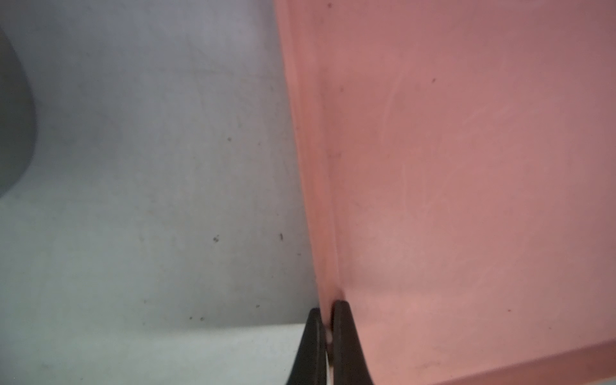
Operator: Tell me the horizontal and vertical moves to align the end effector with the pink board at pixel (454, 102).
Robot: Correction is 4.8 centimeters to the right and 8.0 centimeters up.
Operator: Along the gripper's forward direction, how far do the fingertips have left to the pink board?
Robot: The pink board is 1.5 centimeters ahead.
